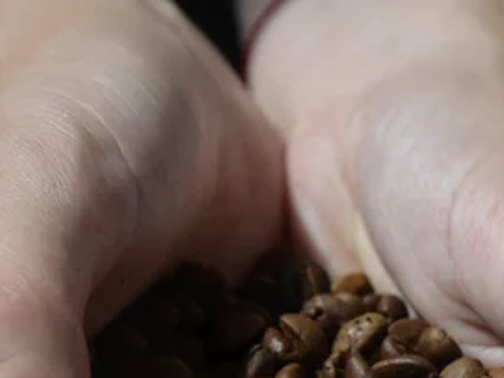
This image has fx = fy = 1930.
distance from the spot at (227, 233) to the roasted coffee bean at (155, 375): 5.1 centimeters.
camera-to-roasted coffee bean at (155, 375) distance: 25.7 centimeters.
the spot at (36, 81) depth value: 26.2 centimeters.
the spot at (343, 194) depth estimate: 30.8 centimeters.
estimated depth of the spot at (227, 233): 30.2 centimeters.
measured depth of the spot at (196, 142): 28.5 centimeters.
